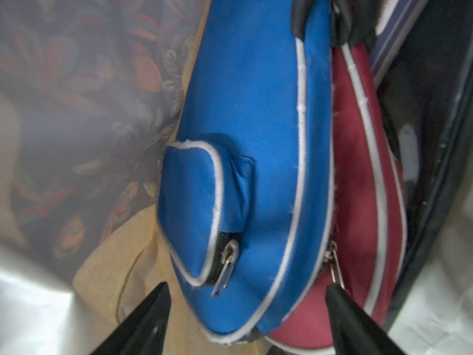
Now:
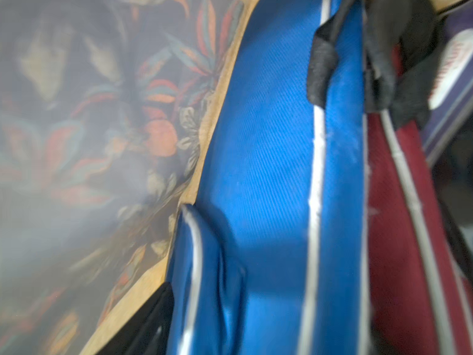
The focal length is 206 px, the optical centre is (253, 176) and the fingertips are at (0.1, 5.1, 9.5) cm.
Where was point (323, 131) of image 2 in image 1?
[303, 58]
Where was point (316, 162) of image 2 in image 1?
[300, 81]
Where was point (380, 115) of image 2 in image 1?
[341, 48]
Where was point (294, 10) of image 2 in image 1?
out of view
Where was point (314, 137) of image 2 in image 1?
[297, 62]
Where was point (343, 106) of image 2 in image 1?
[317, 39]
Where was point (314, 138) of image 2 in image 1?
[297, 63]
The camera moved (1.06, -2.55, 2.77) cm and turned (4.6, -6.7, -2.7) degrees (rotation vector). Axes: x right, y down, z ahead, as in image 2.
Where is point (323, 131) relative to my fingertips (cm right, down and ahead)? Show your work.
Match in image 1: (303, 58)
Lens distortion: small, but non-square pixels can throw off triangulation
Depth ~ 8.0 cm
Right of the camera ~ 2.7 cm
Down from the camera ~ -1.6 cm
Offset = (right, down, depth) - fingertips = (2.7, -1.6, 8.0) - (0.1, 5.1, 9.5) = (2.6, -6.7, -1.5) cm
Between the fingers? no
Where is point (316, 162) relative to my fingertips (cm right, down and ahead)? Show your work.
Match in image 1: (300, 81)
Lens distortion: small, but non-square pixels can throw off triangulation
Depth ~ 7.9 cm
Right of the camera = (x - centre x) * depth / focal length = (316 - 253) * 7.9 / 206 = 2.4 cm
Down from the camera = (y - centre y) * depth / focal length = (162 - 176) * 7.9 / 206 = -0.5 cm
Offset = (right, down, depth) - fingertips = (2.4, -0.5, 7.9) - (0.1, 5.1, 9.5) = (2.3, -5.6, -1.6) cm
Between the fingers? no
